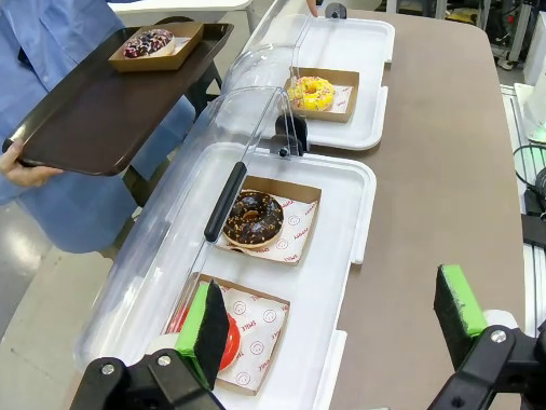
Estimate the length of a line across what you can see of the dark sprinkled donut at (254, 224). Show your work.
Physical size ~ 8.8 cm
Opposite edges: (242, 246), (268, 194)
Size in the image = sqrt((268 - 242)**2 + (246 - 194)**2) = 58 px
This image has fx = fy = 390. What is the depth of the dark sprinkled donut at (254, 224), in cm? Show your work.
Distance = focal length * physical size / size in the image = 390 * 8.8 / 58 = 59.2 cm
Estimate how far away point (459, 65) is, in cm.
84.4
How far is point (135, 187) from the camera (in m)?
0.721
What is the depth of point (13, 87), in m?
0.456
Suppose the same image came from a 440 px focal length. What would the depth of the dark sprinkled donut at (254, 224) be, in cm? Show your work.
Distance = focal length * physical size / size in the image = 440 * 8.8 / 58 = 66.8 cm
